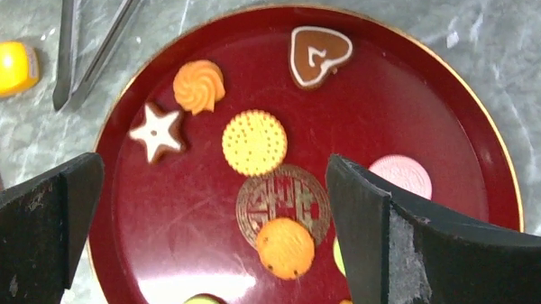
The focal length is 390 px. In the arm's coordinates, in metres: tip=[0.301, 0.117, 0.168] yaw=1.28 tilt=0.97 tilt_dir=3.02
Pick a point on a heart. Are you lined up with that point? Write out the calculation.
Heart: at (321, 46)
Where the gripper would land if lowered vertically: (269, 155)
Gap right in the picture ≈ 0.038 m
Gap up in the picture ≈ 0.078 m
Picture right, in the arm's axes = (cos(yaw), sin(yaw)) = (cos(1.28), sin(1.28)) = (0.287, 0.958)
Picture up, in the arm's axes = (-sin(yaw), cos(yaw)) = (-0.958, 0.287)
Move = gap right * picture right + gap up * picture up = 0.038 * (0.287, 0.958) + 0.078 * (-0.958, 0.287) = (-0.064, 0.059) m
New position = tip + move = (0.301, 0.117) + (-0.064, 0.059) = (0.237, 0.176) m
Distance to move = sqrt((-0.064)^2 + 0.059^2) = 0.087 m
Lined up (within 0.02 m)? 0.087 >= 0.02, so no
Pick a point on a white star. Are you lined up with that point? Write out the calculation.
White star: at (153, 132)
Where the gripper would land if lowered vertically: (269, 155)
Gap right in the picture ≈ -0.091 m
Gap up in the picture ≈ 0.018 m
Picture right, in the arm's axes = (cos(yaw), sin(yaw)) = (cos(1.28), sin(1.28)) = (0.287, 0.958)
Picture up, in the arm's axes = (-sin(yaw), cos(yaw)) = (-0.958, 0.287)
Move = gap right * picture right + gap up * picture up = -0.091 * (0.287, 0.958) + 0.018 * (-0.958, 0.287) = (-0.043, -0.082) m
New position = tip + move = (0.301, 0.117) + (-0.043, -0.082) = (0.258, 0.035) m
Distance to move = sqrt((-0.043)^2 + (-0.082)^2) = 0.093 m
Lined up (within 0.02 m)? 0.093 >= 0.02, so no
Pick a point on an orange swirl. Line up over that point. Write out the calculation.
Orange swirl: at (198, 82)
Where the gripper would land if lowered vertically: (269, 155)
Gap right in the picture ≈ -0.053 m
Gap up in the picture ≈ 0.055 m
Picture right, in the arm's axes = (cos(yaw), sin(yaw)) = (cos(1.28), sin(1.28)) = (0.287, 0.958)
Picture up, in the arm's axes = (-sin(yaw), cos(yaw)) = (-0.958, 0.287)
Move = gap right * picture right + gap up * picture up = -0.053 * (0.287, 0.958) + 0.055 * (-0.958, 0.287) = (-0.068, -0.035) m
New position = tip + move = (0.301, 0.117) + (-0.068, -0.035) = (0.233, 0.082) m
Distance to move = sqrt((-0.068)^2 + (-0.035)^2) = 0.076 m
Already lined up (within 0.02 m)? 0.076 >= 0.02, so no
